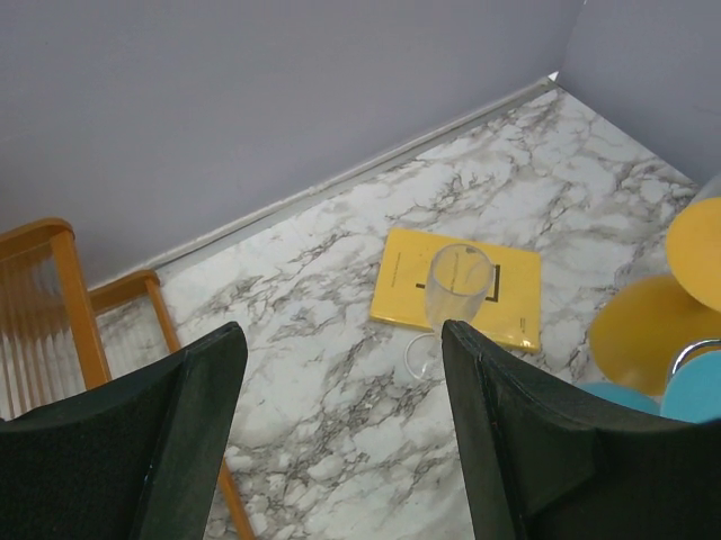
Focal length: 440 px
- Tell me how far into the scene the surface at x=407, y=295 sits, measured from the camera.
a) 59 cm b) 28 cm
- a
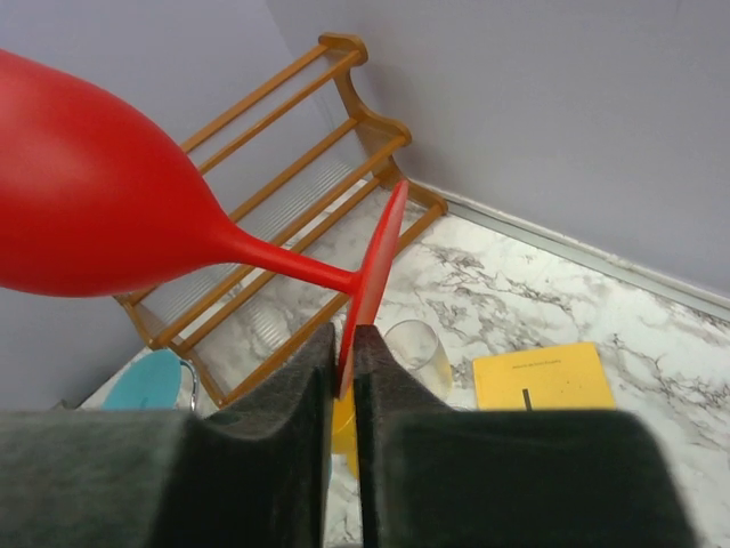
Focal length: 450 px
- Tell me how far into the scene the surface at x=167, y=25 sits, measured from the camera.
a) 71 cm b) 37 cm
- a
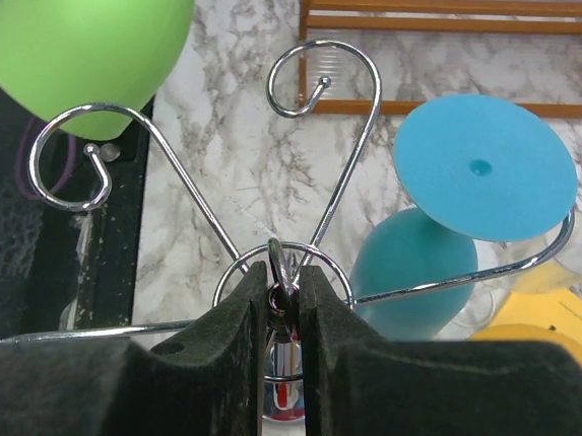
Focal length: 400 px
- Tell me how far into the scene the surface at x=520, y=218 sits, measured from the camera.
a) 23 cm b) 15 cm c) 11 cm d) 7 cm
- b
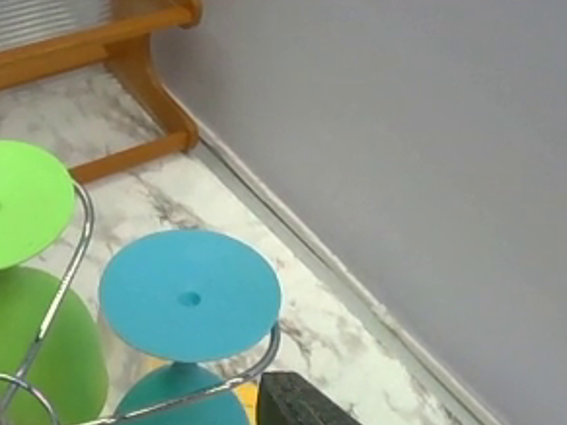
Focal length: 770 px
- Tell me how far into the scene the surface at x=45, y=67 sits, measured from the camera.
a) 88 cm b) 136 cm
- a
